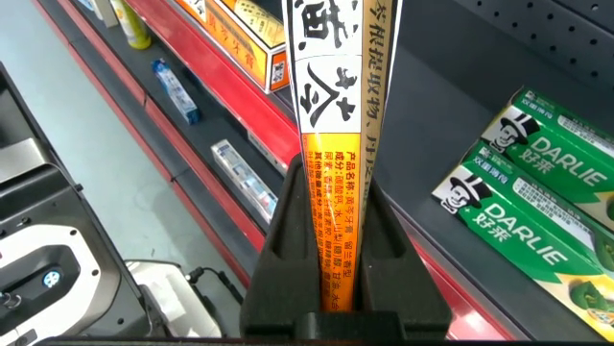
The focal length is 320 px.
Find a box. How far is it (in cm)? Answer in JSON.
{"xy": [540, 232], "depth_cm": 19.4}
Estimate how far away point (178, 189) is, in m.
1.060
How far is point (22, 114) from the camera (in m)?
0.424
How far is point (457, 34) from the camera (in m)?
0.357
